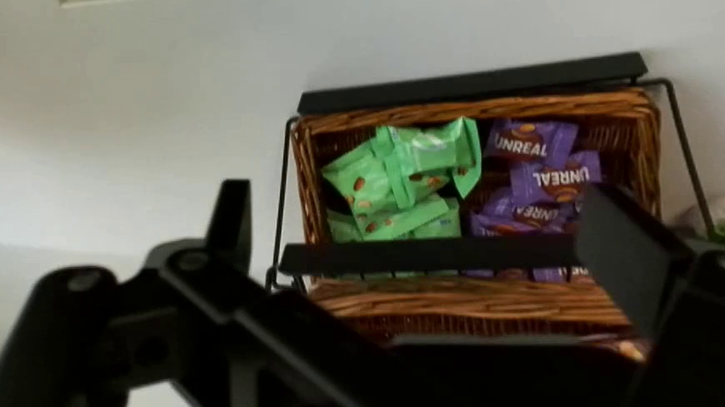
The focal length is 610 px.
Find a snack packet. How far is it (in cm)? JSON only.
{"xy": [528, 141], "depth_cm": 52.4}
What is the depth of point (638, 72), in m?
0.475
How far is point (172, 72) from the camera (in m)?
0.588
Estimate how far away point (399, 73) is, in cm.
54.6
